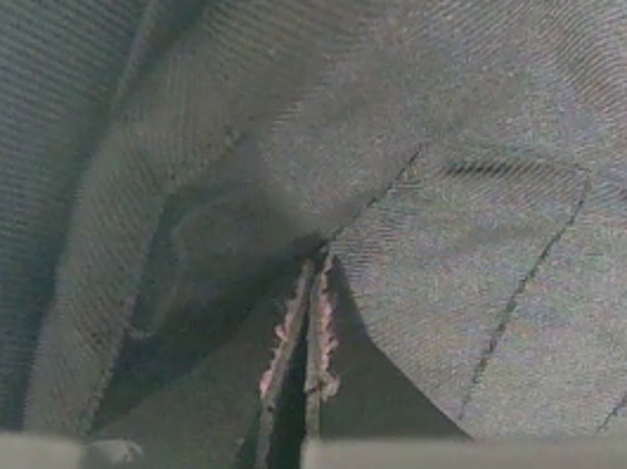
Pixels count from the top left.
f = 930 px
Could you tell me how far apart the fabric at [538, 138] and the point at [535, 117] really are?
0.005 m
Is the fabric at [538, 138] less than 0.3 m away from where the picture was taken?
yes
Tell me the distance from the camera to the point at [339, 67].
0.111 m
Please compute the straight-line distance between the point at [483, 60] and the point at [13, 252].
0.066 m
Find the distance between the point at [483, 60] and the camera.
0.124 m
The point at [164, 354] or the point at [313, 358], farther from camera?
the point at [164, 354]
